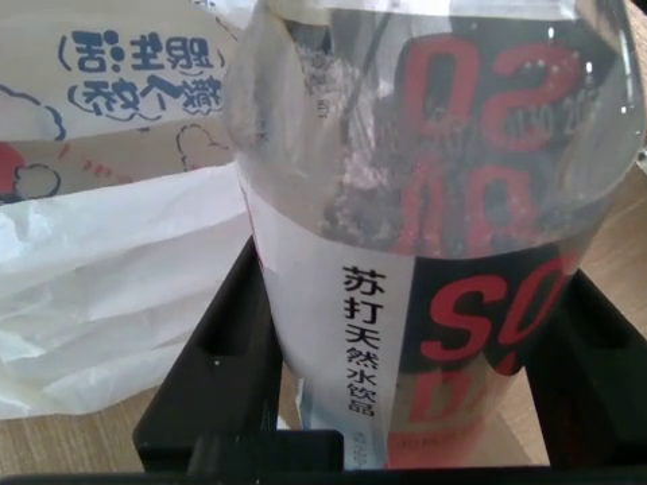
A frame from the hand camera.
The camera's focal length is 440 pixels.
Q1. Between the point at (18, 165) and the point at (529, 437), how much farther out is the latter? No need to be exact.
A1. I'd say 9 cm.

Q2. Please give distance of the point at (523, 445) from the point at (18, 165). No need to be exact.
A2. Looks like 40 cm.

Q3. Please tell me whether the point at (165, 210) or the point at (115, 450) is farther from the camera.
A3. The point at (115, 450) is further away.

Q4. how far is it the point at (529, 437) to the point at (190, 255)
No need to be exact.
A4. Around 31 cm, point to point.

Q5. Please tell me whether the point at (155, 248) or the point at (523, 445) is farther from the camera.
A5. The point at (523, 445) is the more distant one.

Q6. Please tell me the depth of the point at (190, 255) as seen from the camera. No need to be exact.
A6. Looks like 19 cm.

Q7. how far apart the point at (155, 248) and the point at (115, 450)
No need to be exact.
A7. About 10 cm, straight-line.

